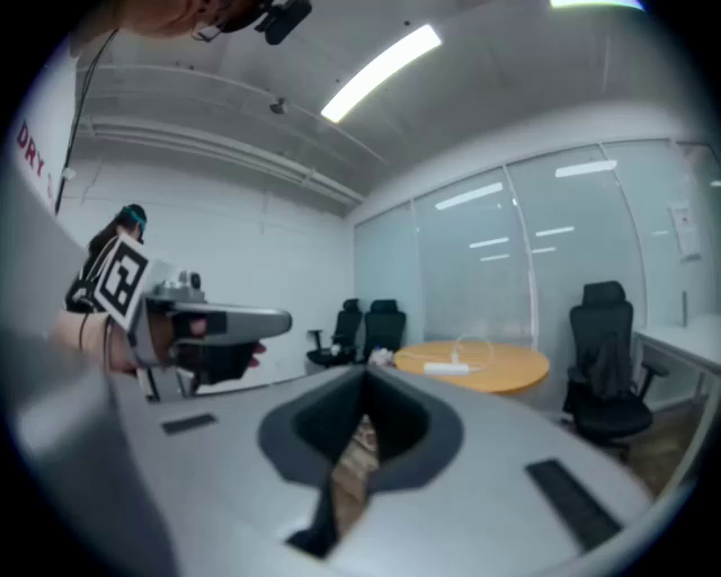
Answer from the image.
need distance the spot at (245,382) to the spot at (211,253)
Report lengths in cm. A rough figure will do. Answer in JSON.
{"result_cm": 157}

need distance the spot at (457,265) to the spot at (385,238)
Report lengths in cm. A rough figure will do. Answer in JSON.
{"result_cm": 103}

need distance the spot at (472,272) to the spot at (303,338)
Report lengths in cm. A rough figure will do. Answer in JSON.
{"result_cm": 217}

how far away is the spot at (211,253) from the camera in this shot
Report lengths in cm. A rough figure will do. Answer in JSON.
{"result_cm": 154}

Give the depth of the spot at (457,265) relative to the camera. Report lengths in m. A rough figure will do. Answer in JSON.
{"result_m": 1.53}

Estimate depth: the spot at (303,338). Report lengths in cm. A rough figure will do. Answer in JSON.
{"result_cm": 218}

